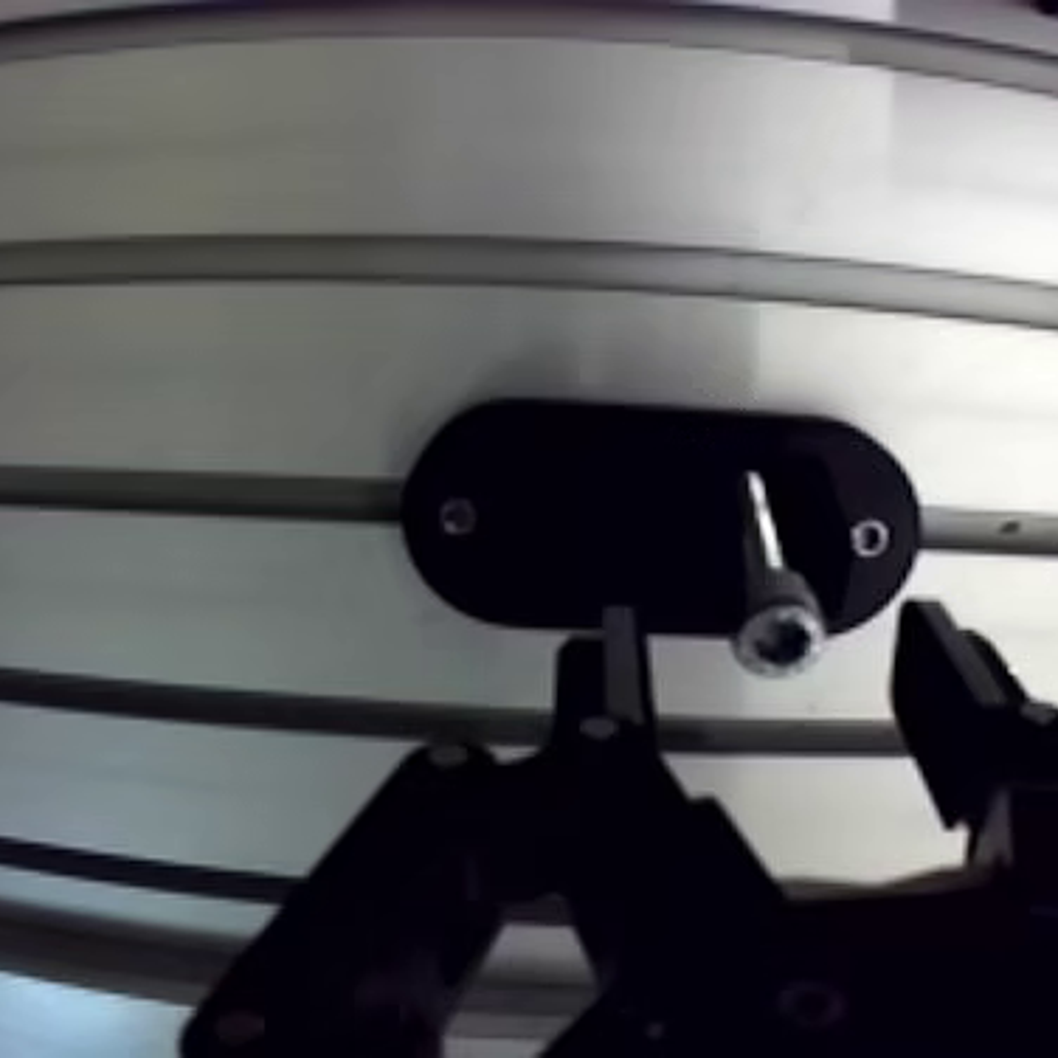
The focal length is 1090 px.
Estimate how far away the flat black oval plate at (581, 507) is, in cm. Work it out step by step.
Real size: about 10.4 cm
Edge pixels: (402, 507), (919, 534)
Size in the image = sqrt((919 - 402)^2 + (534 - 507)^2) = 518 px
Depth = focal length * real size / size in the image = 1090 * 10.4 / 518 = 21.9 cm
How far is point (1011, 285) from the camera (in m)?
0.212
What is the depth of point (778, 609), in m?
0.171
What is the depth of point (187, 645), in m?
0.230
